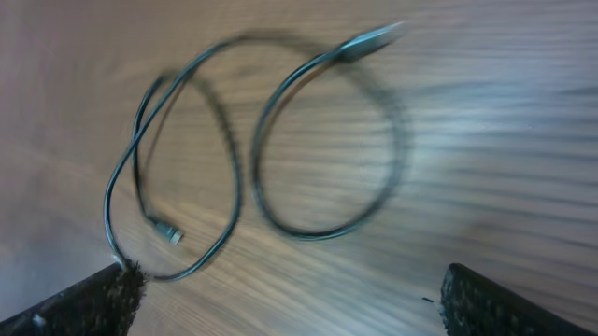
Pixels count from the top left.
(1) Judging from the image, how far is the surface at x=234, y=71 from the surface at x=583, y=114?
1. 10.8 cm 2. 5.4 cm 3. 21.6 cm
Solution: 3
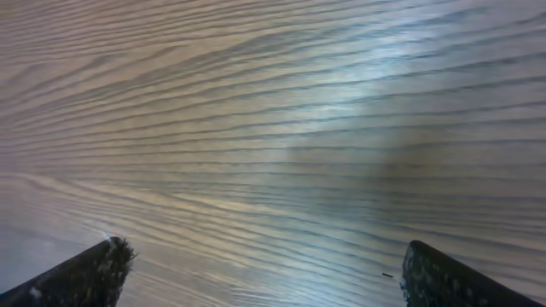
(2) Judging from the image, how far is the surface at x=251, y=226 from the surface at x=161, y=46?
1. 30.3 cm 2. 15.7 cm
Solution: 2
